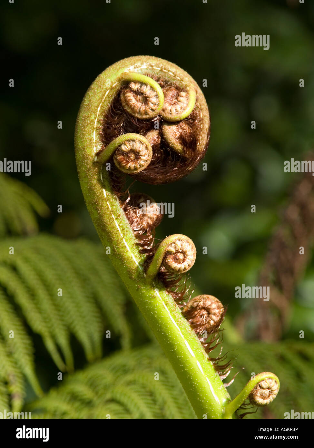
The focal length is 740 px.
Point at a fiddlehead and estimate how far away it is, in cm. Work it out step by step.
Position in the image: (156, 152)
Endpoints: (123, 61), (199, 416)
Apparent span = √((199 − 123)² + (416 − 61)²) = 363 px
Real span ≈ 14.5 cm
Distance = focal length × real span / apparent span = 740 × 14.5 / 363 = 29.6 cm
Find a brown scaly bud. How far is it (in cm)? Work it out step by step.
Position in the image: (204, 313)
Endpoints: (185, 305), (222, 320)
Apparent span = √((222 − 185)² + (320 − 305)²) = 40 px
Real span ≈ 1.6 cm
Distance = focal length × real span / apparent span = 740 × 1.6 / 40 = 29.6 cm
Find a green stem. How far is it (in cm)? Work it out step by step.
Position in the image: (132, 258)
Endpoints: (86, 94), (201, 416)
Apparent span = √((201 − 86)² + (416 − 94)²) = 342 px
Real span ≈ 13.4 cm
Distance = focal length × real span / apparent span = 740 × 13.4 / 342 = 29.0 cm
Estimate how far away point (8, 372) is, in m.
0.455
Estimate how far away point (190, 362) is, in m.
0.284
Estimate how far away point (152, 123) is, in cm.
31.6
